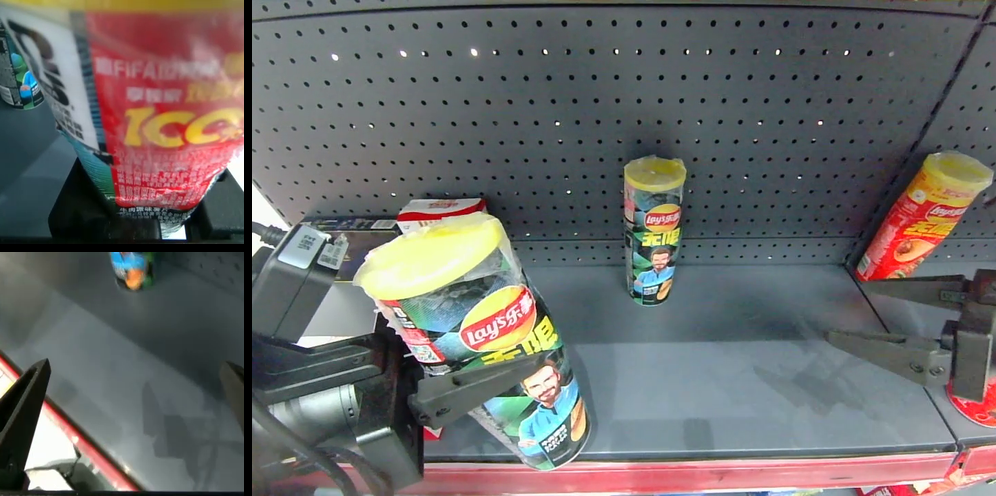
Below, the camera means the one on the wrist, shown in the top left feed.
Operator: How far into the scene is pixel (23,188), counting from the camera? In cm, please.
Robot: About 25.6 cm
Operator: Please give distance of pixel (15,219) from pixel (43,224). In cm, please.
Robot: About 2.9 cm
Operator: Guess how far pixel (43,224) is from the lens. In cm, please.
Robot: About 23.2 cm
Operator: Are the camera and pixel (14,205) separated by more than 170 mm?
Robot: Yes
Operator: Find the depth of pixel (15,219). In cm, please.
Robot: About 23.0 cm
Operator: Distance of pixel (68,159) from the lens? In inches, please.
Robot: About 11.7 in
